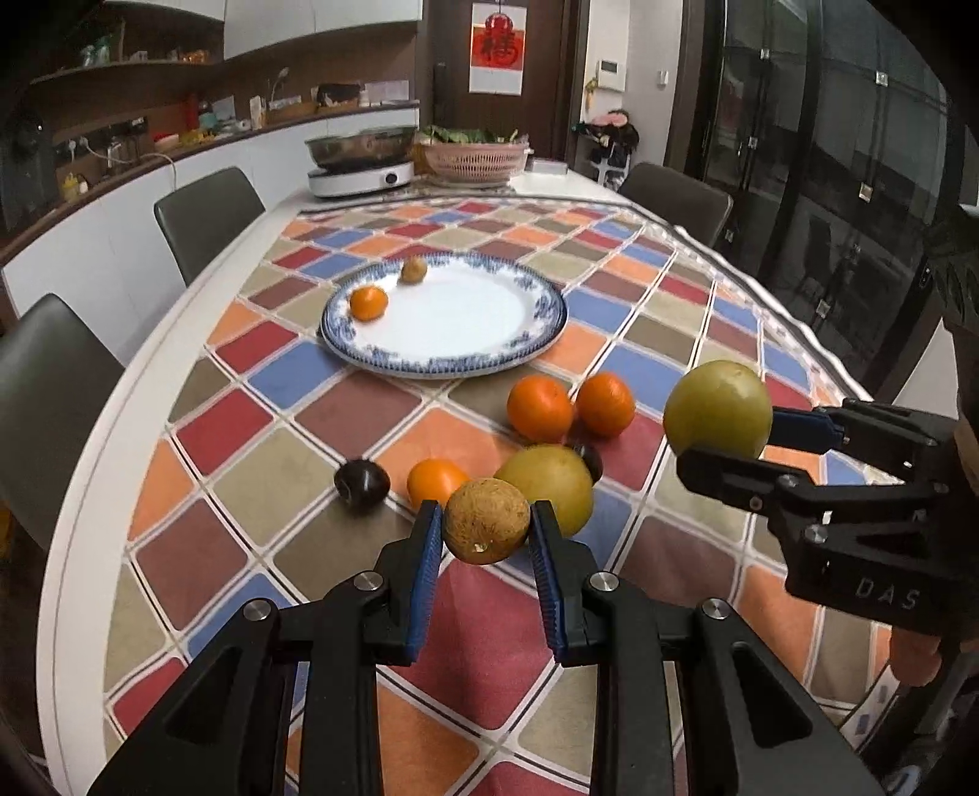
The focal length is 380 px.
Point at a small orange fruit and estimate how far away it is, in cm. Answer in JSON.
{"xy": [538, 405], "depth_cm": 21.1}
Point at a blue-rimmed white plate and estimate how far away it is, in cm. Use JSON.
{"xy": [477, 316], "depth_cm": 32.3}
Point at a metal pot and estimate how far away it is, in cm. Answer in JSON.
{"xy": [382, 147], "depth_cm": 60.5}
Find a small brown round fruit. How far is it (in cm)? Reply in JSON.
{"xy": [487, 515], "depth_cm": 10.4}
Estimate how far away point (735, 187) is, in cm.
122.1
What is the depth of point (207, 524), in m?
0.174
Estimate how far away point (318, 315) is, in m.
0.329
